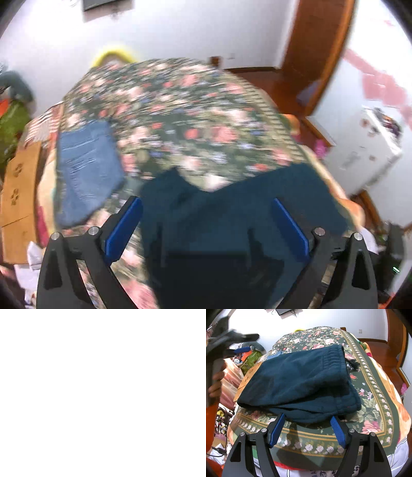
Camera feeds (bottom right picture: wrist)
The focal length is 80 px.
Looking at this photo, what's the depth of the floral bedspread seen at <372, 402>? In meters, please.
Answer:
0.135
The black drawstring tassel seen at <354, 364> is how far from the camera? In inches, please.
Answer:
8.9
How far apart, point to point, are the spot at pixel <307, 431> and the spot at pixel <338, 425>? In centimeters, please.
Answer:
6.3
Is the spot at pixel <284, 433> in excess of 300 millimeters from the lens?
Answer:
No
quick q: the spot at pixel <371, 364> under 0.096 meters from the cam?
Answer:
No
